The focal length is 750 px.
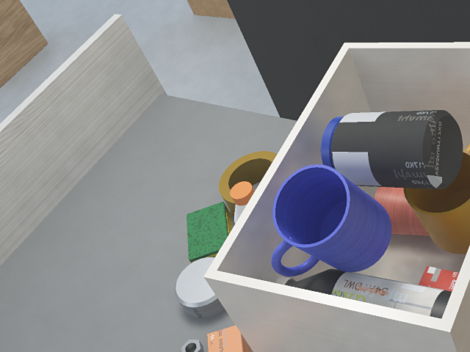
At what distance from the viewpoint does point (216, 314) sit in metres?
1.02

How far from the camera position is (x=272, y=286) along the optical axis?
730 mm

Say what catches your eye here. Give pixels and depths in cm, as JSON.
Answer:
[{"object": "sponge", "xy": [208, 231], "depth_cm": 110.3}]

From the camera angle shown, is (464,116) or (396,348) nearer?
(396,348)

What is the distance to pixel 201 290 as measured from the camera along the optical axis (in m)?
1.02

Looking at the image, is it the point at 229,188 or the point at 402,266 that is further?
the point at 229,188

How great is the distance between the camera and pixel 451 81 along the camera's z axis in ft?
3.01

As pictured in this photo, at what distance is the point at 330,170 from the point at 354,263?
0.346ft

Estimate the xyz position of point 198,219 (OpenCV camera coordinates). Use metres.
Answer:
(-0.055, 0.066, 1.129)

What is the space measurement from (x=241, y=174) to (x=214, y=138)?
16.6 cm

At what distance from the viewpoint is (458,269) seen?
92.5cm

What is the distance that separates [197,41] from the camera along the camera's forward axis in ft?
10.57

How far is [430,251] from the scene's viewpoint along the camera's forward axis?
96.0cm

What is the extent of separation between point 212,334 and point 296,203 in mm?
260

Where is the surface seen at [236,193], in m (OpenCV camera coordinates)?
(0.002, 0.023, 0.952)

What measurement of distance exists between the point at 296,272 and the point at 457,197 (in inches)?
9.98

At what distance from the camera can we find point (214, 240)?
108.4cm
